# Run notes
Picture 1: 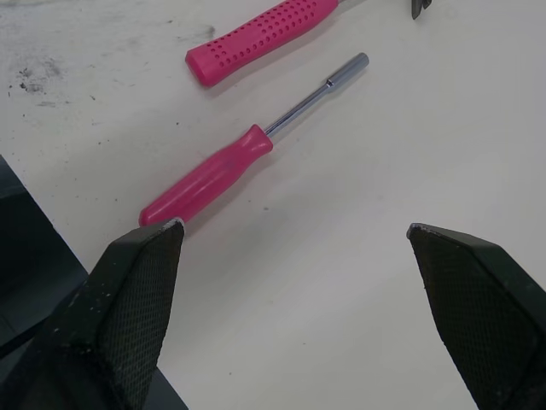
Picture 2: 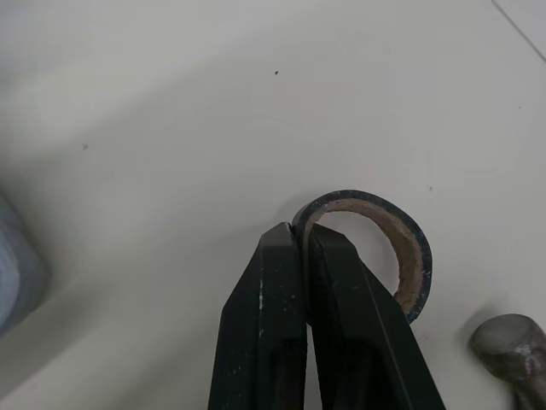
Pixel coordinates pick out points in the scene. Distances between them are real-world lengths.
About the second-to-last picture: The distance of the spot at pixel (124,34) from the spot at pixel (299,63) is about 10 cm.
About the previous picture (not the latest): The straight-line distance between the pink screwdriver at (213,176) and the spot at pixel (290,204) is 5 cm.
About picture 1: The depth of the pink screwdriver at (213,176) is 19 cm.
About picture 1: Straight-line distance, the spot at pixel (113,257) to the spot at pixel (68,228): 14 cm.
